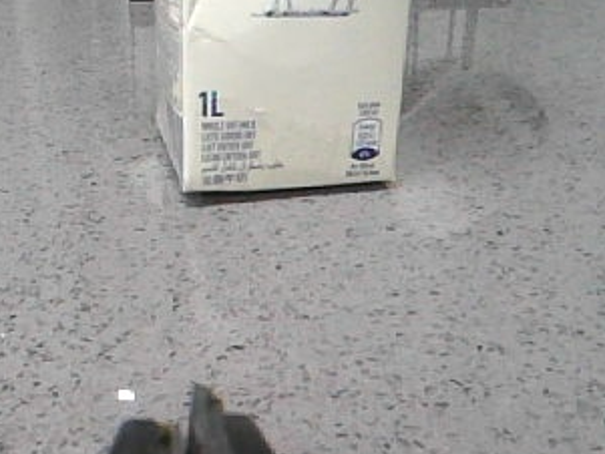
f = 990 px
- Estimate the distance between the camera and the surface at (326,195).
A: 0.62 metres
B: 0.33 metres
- B
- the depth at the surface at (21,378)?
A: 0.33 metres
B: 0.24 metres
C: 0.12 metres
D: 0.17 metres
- B
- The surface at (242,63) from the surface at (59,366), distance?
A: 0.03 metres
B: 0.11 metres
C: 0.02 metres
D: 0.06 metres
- B
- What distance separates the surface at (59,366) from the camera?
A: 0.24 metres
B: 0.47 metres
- A
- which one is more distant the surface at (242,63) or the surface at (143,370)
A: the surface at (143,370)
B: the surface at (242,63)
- B
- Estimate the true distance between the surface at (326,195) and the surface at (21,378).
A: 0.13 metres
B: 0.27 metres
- A
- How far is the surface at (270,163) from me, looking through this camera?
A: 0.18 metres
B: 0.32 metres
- B
